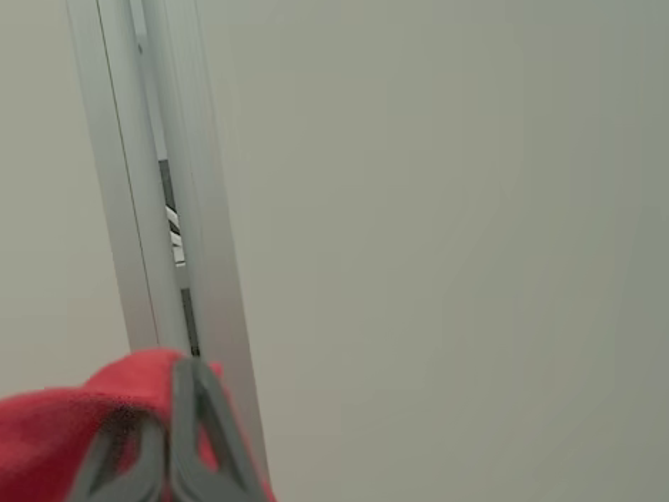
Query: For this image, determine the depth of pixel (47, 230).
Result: Approx. 39.8 centimeters
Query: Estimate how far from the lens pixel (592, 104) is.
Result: Approx. 38.9 centimeters
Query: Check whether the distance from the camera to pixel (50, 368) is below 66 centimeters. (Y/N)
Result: Y
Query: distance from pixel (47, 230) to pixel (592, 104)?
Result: Approx. 29.6 centimeters
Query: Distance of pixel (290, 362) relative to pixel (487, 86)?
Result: Approx. 17.9 centimeters
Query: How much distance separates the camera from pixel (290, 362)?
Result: Approx. 42.0 centimeters
